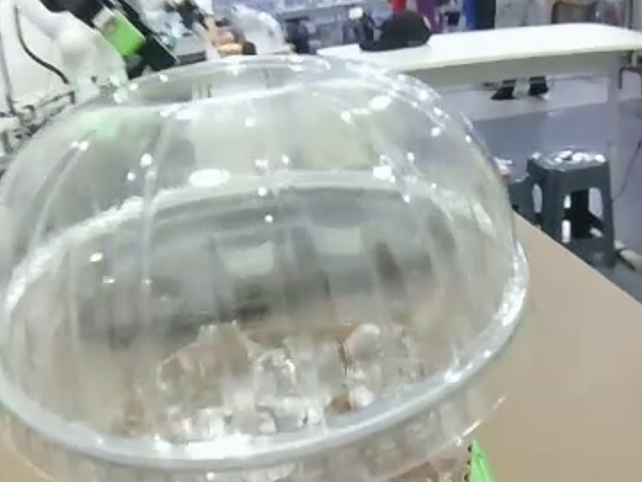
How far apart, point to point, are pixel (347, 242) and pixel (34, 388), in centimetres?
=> distance from pixel (347, 242) to pixel (34, 388) is roughly 5.1 centimetres
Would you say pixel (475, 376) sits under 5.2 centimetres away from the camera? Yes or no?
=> no
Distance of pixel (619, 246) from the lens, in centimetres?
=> In this image, the depth of pixel (619, 246) is roughly 238.3 centimetres.
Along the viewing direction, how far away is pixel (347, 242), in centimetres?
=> The distance from the camera to pixel (347, 242) is 9.2 centimetres.
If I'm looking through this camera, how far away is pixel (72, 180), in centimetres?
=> The z-distance from the camera to pixel (72, 180) is 9.5 centimetres.
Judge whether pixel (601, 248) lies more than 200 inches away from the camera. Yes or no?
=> no
